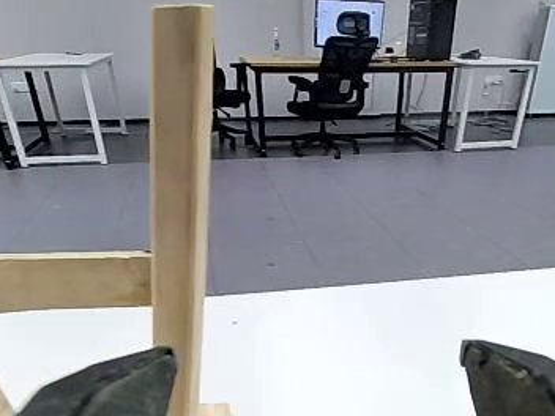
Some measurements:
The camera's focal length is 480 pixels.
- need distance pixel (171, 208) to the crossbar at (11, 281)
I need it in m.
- It's about 0.063 metres.
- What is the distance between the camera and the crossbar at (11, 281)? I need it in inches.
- Approximately 7.3 inches.
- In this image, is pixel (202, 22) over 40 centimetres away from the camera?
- No
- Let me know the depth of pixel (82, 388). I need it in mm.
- Pixel (82, 388) sits about 72 millimetres away.
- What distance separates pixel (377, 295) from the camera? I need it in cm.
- 42.4 centimetres.
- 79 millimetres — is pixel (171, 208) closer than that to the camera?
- No
